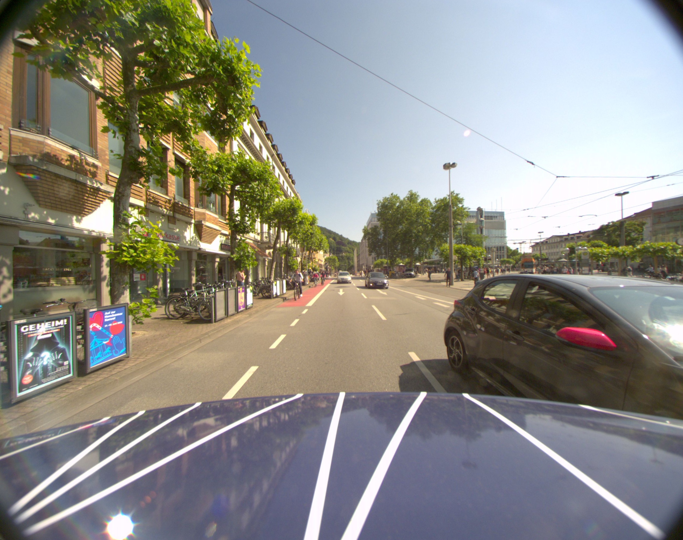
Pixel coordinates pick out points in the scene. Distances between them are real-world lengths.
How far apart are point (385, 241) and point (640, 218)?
271 ft

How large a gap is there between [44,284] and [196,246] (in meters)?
6.71

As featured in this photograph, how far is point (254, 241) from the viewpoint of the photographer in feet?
74.4

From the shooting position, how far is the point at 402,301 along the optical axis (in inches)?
558

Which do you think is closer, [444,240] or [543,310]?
[543,310]

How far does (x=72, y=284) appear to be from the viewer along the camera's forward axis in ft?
26.2

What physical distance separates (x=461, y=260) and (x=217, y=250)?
100 feet

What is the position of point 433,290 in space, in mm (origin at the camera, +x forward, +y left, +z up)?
(22373, -8431, -1625)

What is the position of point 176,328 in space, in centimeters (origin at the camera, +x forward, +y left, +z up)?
(696, 482, -163)

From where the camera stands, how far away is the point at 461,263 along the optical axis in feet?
109

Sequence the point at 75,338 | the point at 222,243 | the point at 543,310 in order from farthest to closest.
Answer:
the point at 222,243, the point at 75,338, the point at 543,310

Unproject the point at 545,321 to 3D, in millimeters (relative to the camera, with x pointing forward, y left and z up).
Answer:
(3173, -2683, -644)

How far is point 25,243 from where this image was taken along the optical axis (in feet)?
23.6

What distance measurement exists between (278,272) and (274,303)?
782 inches

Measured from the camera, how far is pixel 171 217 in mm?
11556

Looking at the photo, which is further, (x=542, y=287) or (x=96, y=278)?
(x=542, y=287)

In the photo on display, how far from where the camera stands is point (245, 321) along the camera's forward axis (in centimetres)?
814

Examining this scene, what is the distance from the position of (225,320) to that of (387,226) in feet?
142

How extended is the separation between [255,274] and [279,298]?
417 inches

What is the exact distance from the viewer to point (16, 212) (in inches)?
240

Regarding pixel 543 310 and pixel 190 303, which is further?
pixel 190 303

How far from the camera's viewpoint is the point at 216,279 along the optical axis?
51.8 ft

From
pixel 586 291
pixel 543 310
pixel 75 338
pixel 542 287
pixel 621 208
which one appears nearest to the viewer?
pixel 543 310
